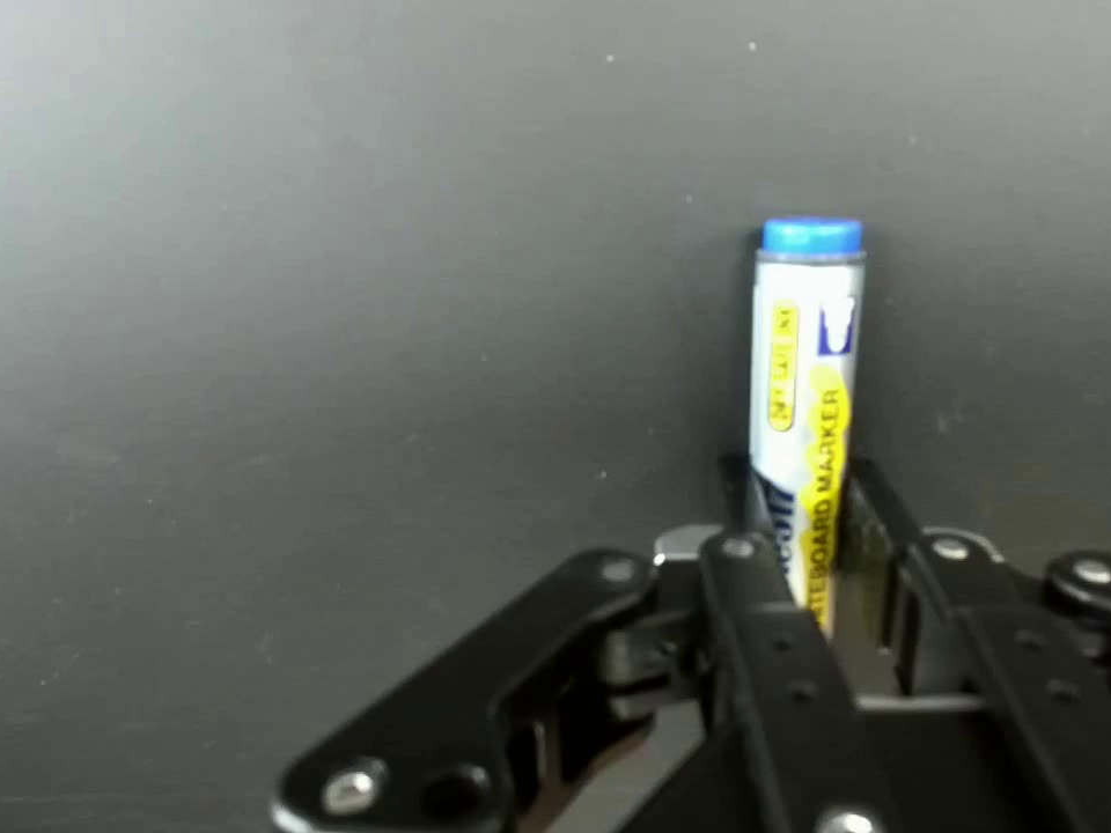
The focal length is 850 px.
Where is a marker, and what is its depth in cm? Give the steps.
Location: (810, 256)
Opposite edges: (751, 417), (849, 426)
Size in pixels = √((849 − 751)² + (426 − 417)²) = 98 px
Actual size ≈ 1.8 cm
Depth = focal length × actual size / size in pixels = 850 × 1.8 / 98 = 15.6 cm
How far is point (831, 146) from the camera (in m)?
0.154
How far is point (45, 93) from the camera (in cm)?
14.9
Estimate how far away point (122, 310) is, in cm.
16.1
